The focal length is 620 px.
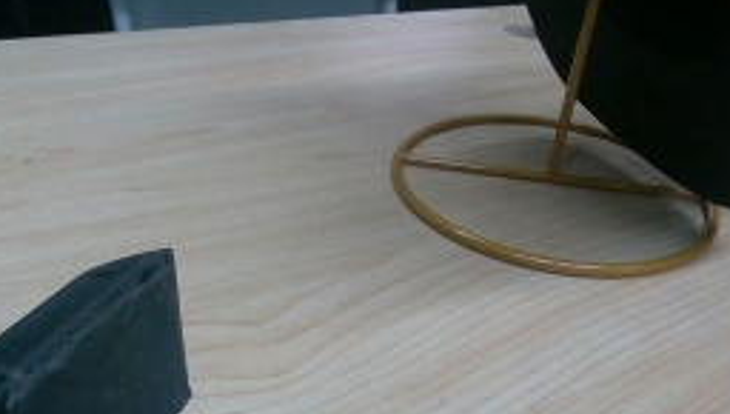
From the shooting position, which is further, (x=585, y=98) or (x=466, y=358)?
(x=585, y=98)

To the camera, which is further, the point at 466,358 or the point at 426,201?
the point at 426,201

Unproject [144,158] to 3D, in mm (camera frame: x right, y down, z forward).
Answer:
(-108, -23, 315)

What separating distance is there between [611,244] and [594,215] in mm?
24

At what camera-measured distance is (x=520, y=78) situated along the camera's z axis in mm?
448

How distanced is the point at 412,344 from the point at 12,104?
0.29 metres

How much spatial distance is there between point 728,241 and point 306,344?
0.645 ft

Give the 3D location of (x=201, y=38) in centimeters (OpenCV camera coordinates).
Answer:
(-12.3, -12.7, 49.1)

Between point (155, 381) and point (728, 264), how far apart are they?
0.25 m

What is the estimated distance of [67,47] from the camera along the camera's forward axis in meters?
0.46

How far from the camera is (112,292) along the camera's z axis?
0.08m

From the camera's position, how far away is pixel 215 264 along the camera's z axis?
0.789 feet

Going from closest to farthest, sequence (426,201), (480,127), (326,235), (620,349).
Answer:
1. (620,349)
2. (326,235)
3. (426,201)
4. (480,127)

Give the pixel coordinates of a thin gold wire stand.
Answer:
(557, 189)

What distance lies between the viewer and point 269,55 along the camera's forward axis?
46.4 centimetres

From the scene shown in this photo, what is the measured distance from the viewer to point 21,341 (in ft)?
0.22

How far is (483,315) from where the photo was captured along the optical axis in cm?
21.8

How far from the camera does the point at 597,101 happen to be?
29.6cm
